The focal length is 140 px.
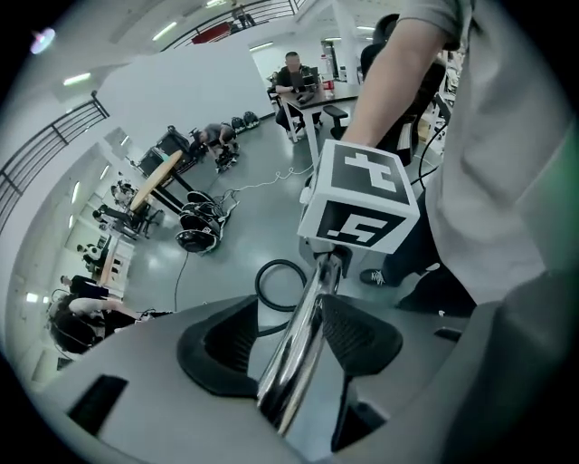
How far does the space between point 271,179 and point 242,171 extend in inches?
25.74

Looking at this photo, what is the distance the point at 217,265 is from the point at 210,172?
77.81 inches

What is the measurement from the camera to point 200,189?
6.850 feet

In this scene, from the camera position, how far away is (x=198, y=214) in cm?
119.9

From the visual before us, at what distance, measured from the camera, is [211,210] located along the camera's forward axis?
1352 mm

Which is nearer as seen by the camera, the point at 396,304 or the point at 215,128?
the point at 396,304

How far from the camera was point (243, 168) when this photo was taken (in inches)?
77.90

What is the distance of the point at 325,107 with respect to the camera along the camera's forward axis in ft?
2.399

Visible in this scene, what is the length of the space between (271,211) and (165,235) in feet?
6.551

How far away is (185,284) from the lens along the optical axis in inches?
49.10

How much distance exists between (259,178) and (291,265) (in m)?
1.256

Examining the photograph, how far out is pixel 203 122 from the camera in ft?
8.421

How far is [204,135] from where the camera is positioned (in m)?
1.985

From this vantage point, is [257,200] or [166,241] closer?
[257,200]

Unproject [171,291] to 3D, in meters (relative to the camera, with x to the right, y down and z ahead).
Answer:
(-1.417, 0.733, 1.256)

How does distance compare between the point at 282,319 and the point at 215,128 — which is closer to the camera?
the point at 282,319

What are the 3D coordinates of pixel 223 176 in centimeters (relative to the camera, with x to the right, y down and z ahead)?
(-110.9, -89.6, 205.9)

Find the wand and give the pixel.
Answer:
(303, 336)
